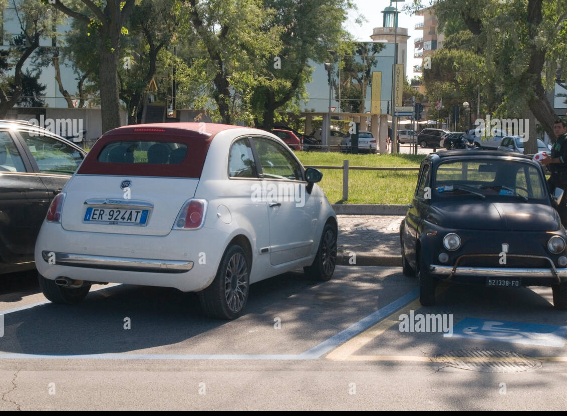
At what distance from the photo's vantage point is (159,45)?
4203 cm

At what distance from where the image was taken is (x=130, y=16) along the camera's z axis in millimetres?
39347

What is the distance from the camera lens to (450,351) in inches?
237

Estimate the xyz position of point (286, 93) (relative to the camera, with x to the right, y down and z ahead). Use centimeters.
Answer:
(20, -694, 4693)

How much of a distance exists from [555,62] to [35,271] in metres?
11.3

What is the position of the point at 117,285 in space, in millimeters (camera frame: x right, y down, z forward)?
(-1853, 869, 8555)

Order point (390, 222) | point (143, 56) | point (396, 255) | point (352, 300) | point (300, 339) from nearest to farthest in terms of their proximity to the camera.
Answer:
1. point (300, 339)
2. point (352, 300)
3. point (396, 255)
4. point (390, 222)
5. point (143, 56)

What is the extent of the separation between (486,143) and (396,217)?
36.7 metres

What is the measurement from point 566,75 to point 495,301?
1071 centimetres

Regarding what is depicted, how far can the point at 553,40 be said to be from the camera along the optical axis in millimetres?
15236

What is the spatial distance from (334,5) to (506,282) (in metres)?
37.6

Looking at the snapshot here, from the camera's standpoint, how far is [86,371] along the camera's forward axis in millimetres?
5262

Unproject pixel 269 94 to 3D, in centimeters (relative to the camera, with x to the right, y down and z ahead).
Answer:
(-88, -695, 4743)

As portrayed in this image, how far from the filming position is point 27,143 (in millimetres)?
8450

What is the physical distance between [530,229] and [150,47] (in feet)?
124

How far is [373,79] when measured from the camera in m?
60.8

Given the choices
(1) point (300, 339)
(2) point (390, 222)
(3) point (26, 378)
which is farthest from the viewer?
(2) point (390, 222)

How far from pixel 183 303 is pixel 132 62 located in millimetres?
38415

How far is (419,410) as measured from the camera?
4.51 meters

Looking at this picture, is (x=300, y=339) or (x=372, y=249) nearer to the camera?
(x=300, y=339)

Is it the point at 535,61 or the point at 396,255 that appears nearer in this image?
the point at 396,255

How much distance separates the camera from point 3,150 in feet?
26.5

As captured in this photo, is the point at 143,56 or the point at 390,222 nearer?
the point at 390,222
